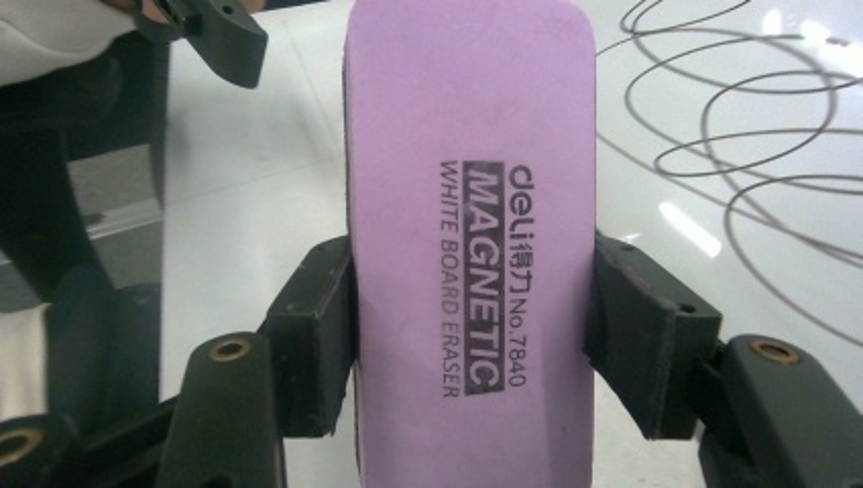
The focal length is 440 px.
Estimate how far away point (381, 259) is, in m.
0.083
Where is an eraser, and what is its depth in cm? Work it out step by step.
Position in the image: (471, 72)
Endpoints: (353, 244), (593, 244)
Span in pixels = 593 - 353 = 240 px
True span ≈ 4.7 cm
Depth = focal length * true span / span in pixels = 440 * 4.7 / 240 = 8.6 cm
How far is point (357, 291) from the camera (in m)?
0.084
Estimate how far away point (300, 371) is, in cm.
6.8
